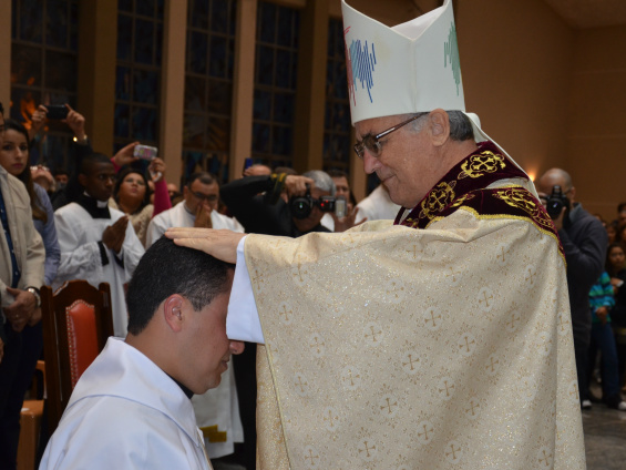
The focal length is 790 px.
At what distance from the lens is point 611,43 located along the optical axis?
16.9 meters

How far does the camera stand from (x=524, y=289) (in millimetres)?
1721

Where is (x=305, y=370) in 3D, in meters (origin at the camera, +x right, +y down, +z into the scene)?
(-0.02, 0.28, 1.65)

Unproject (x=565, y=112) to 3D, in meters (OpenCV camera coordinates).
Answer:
(5.62, -2.73, 17.55)

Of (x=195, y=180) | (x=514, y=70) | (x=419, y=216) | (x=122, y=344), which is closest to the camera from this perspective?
(x=122, y=344)

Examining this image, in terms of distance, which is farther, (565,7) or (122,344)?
(565,7)

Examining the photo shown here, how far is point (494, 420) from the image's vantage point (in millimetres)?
1699

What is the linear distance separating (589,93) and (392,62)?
1652 cm

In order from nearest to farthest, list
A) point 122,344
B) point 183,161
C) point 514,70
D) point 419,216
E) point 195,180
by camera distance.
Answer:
point 122,344 < point 419,216 < point 195,180 < point 183,161 < point 514,70

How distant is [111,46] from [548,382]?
9.33 metres

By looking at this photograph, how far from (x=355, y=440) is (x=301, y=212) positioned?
2489mm

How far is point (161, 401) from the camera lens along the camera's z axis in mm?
1420

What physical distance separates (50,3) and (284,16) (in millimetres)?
3827

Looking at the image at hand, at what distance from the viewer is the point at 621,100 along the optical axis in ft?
55.1

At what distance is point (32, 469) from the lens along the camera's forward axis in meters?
3.46

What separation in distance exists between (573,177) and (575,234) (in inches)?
497

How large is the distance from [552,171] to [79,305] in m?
3.52

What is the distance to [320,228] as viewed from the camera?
4289 millimetres

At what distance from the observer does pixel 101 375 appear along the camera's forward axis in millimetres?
1447

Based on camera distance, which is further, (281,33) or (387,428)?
(281,33)

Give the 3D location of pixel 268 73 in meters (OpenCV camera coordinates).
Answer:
(-0.70, -2.54, 12.43)

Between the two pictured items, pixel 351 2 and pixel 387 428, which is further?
pixel 351 2

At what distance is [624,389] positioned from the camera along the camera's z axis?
7.77 m
